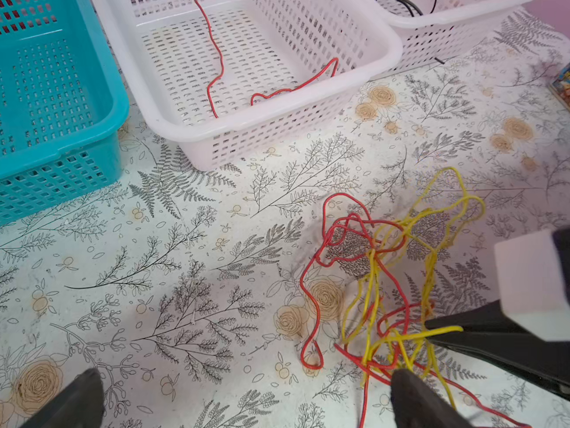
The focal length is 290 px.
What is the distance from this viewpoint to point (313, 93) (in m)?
0.27

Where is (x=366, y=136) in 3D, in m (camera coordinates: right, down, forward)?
(0.103, -0.093, 0.397)

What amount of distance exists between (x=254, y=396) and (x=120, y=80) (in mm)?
279

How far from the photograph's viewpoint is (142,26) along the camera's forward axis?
0.42 meters

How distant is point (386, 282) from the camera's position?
0.31m

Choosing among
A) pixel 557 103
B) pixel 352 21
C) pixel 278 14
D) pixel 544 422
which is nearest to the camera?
pixel 544 422

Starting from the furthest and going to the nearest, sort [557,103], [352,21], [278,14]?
[557,103]
[278,14]
[352,21]

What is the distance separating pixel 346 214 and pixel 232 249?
13.2cm

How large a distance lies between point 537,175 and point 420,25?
0.23m

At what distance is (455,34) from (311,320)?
38.9cm

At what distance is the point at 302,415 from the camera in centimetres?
24.8

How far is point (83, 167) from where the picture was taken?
0.840 feet

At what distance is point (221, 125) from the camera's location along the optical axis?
23.5cm

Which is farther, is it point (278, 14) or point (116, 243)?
point (278, 14)

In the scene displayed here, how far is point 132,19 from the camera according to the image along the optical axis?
0.41 metres

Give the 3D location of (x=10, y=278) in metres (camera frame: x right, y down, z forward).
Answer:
(-0.264, 0.058, 0.253)

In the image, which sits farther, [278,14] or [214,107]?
[278,14]

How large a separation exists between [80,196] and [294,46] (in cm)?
33.6

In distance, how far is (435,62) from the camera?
483mm

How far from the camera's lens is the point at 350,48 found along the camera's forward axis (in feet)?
1.16

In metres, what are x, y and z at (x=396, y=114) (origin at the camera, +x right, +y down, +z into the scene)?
(0.148, -0.126, 0.422)

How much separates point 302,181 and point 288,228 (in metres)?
0.06

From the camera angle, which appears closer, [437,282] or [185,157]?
[437,282]
